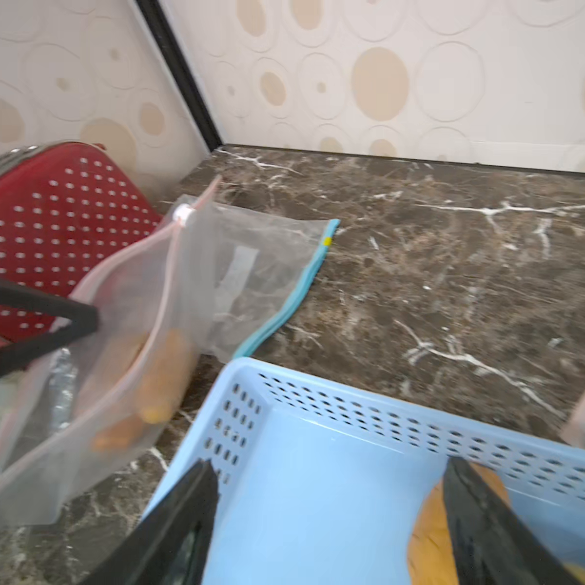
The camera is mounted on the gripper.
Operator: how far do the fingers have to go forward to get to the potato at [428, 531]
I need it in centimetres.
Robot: about 6.5 cm
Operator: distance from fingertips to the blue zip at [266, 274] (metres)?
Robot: about 0.379 m
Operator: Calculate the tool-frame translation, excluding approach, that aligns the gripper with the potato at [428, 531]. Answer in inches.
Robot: 2.6 in to the right, then 5.6 in down
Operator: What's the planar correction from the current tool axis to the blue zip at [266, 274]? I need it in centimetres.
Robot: 9.0 cm to the left, then 9.8 cm down
